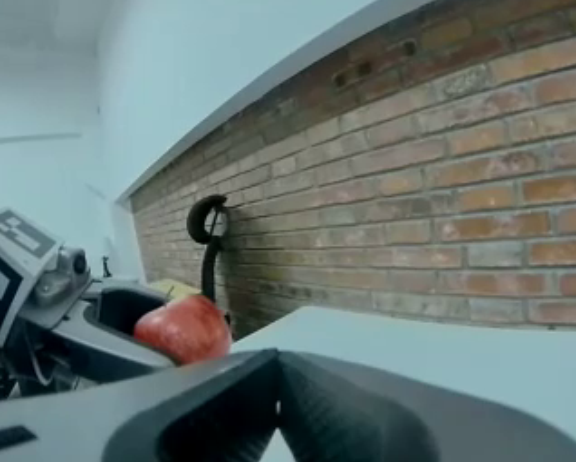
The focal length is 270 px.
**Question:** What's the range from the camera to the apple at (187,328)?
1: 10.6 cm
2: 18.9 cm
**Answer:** 2

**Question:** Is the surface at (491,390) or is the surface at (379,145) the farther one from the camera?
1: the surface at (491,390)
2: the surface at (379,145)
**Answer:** 2

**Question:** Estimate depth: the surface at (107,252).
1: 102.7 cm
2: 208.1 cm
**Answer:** 2

